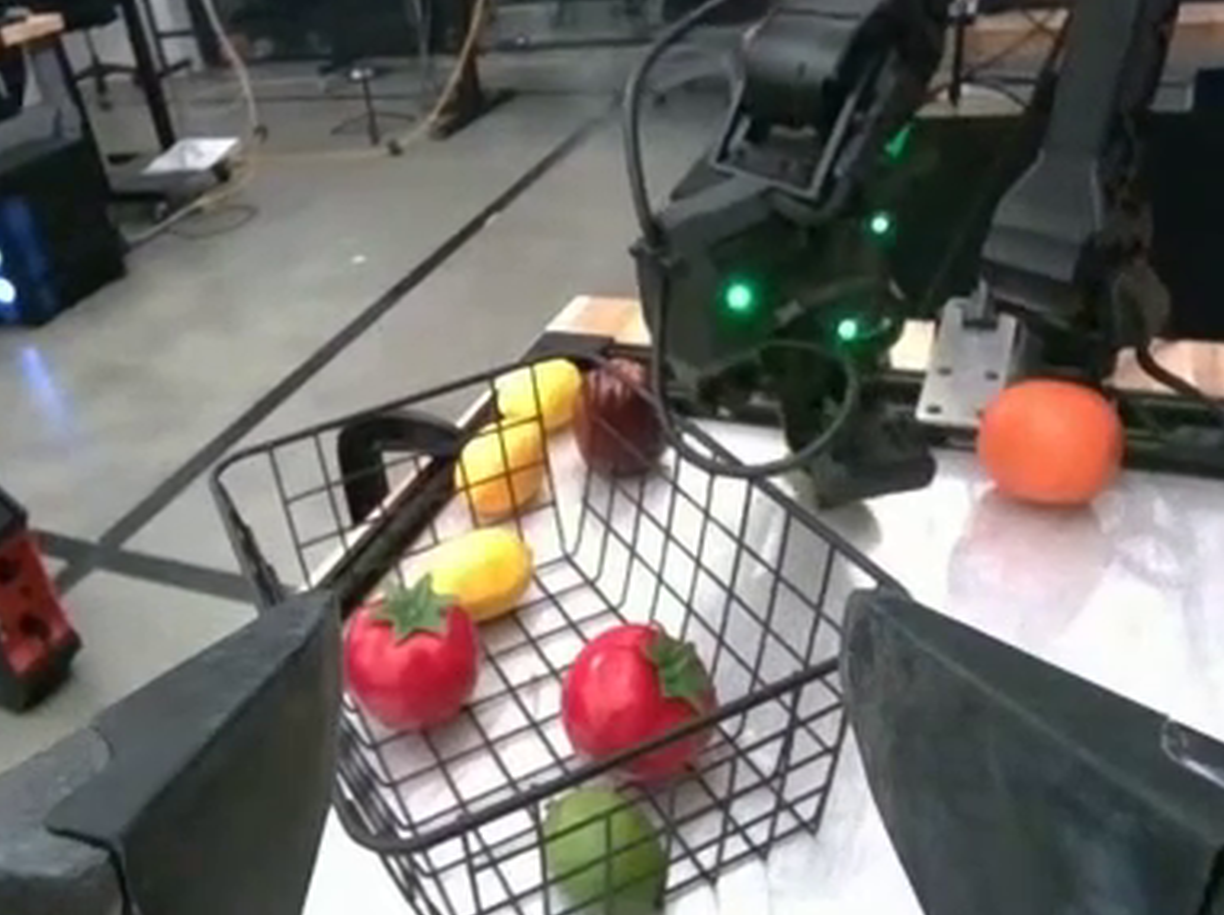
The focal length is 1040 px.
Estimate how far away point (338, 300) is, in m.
3.327
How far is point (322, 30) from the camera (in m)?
5.514
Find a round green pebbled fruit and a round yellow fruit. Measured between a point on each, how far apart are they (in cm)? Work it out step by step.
Round green pebbled fruit: at (631, 871), depth ≈ 40.5 cm
Round yellow fruit: at (502, 467), depth ≈ 67.2 cm
Offset across the image ≈ 16.4 cm
Depth offset = 67.2 − 40.5 = 26.7 cm
Total distance = √(offset across the image² + depth offset²) = √(16.4² + 26.7²) = 31.3 cm
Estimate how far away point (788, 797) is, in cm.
46.5
